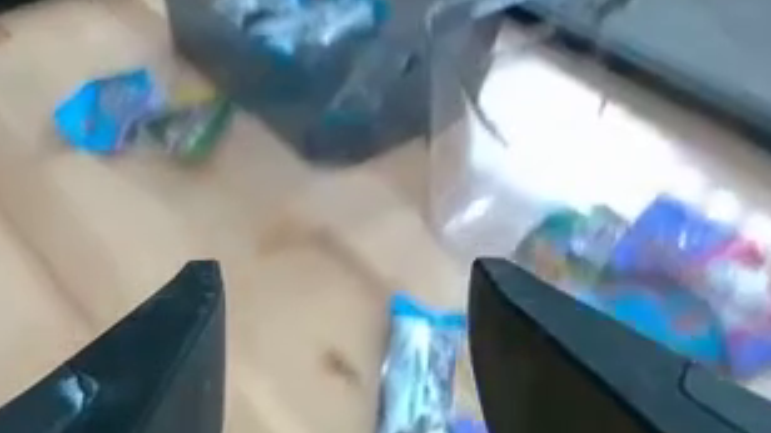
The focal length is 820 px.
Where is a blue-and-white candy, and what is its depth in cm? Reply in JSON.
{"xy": [414, 394], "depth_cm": 31.2}
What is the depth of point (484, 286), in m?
0.100
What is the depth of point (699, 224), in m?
0.382
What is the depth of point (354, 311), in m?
0.362
